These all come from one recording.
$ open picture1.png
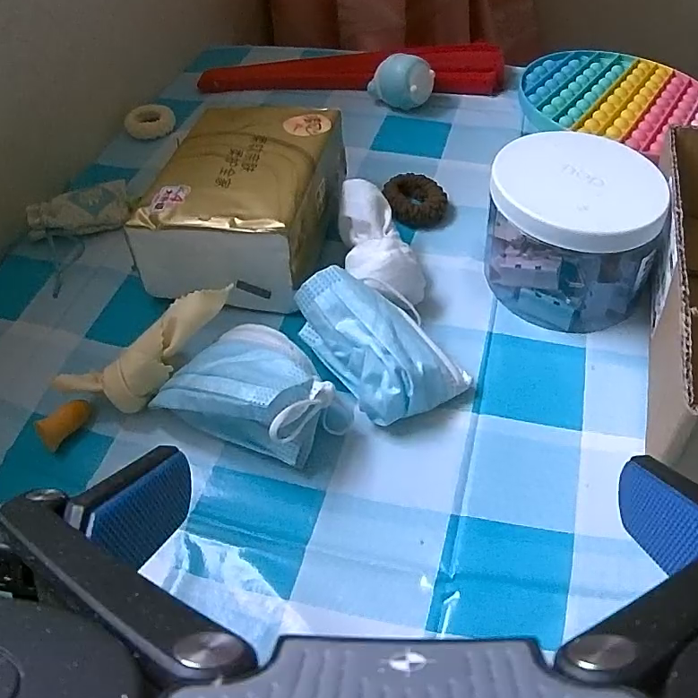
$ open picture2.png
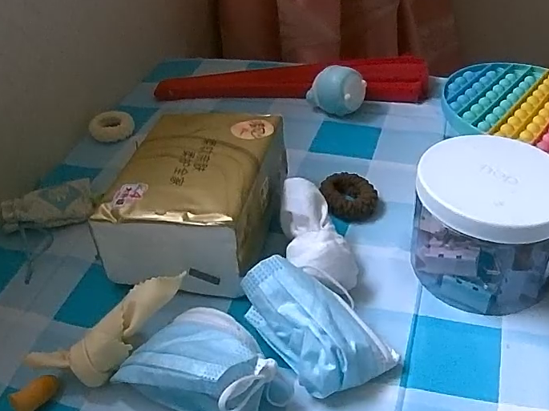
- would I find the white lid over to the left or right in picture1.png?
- Right
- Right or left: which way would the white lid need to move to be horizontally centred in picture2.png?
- Left
